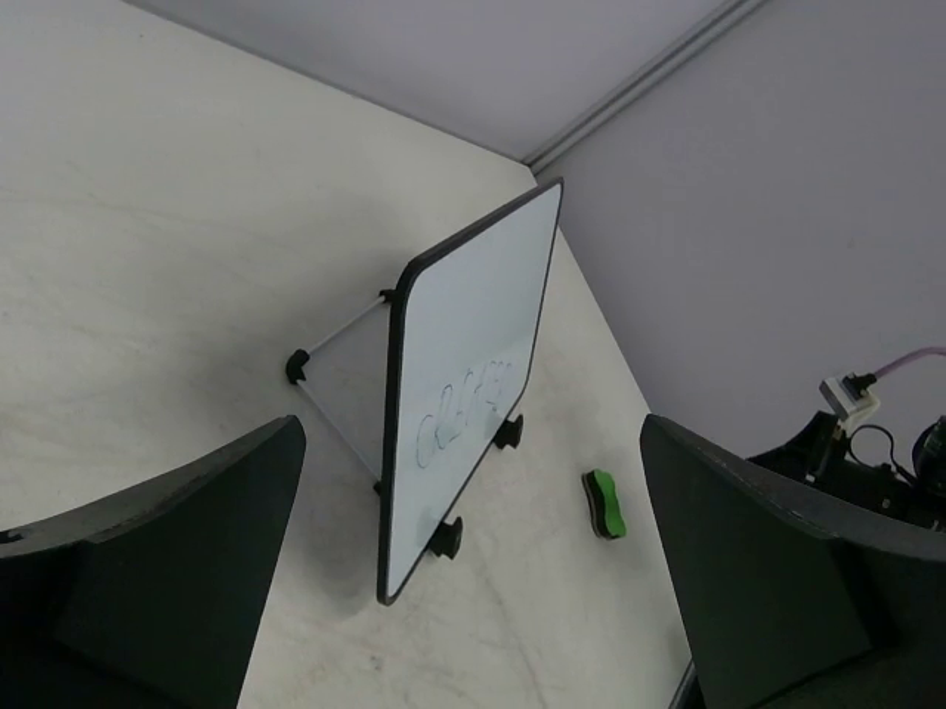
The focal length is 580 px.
The left-right offset of the board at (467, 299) with respect to the end effector is 3 millimeters to the left.
Only counting the approach direction, the board is forward of the fingertip plane by 156 millimeters.
